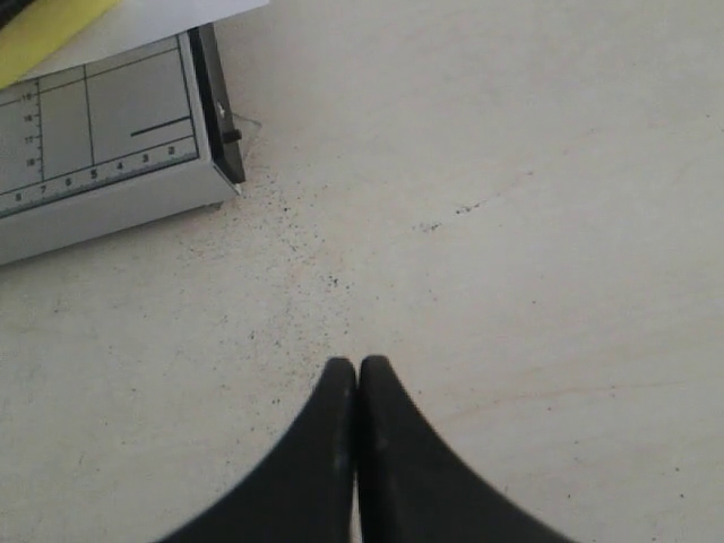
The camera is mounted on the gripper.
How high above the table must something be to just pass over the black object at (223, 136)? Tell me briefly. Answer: It reaches 36mm.
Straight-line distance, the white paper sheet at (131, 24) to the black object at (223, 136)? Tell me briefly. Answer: That's roughly 66mm.
